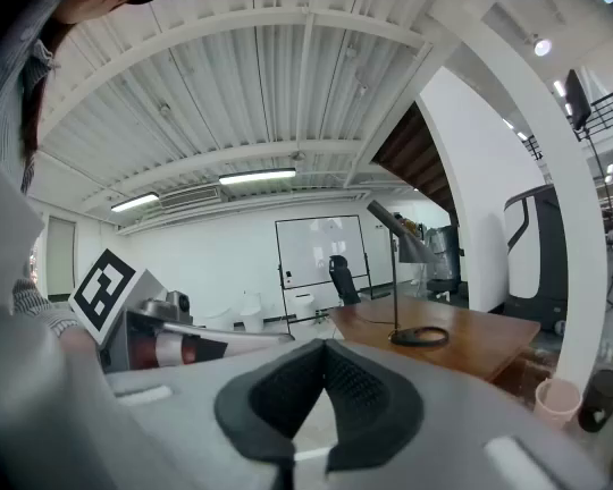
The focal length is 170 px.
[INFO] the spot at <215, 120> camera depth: 1.747 m
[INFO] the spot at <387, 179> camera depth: 3.396 m
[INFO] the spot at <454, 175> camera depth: 1.107 m
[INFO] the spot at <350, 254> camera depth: 2.360 m
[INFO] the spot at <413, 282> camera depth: 3.576 m
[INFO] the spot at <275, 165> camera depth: 2.860 m
